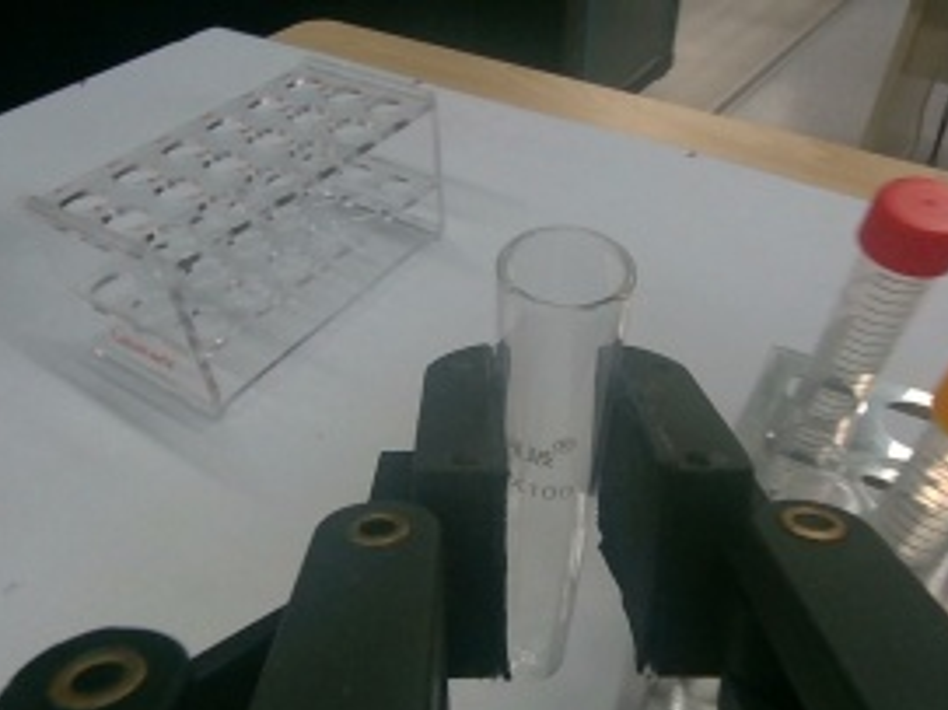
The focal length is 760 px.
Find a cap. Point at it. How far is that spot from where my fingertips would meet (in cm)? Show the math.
Where the fingertips would meet: at (555, 477), depth ≈ 11.2 cm
Cap: at (921, 218), depth ≈ 15.1 cm
Ahead = object depth − fingertip depth = 15.1 − 11.2 = 3.9 cm
Right of the fingertips ≈ 7.6 cm
Down from the fingertips ≈ -4.9 cm
Total distance = √(ahead² + right² + down²) = √(3.9² + 7.6² + (-4.9)²) = 9.8 cm
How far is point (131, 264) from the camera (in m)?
0.257
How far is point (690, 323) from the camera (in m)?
0.335
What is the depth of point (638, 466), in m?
0.087
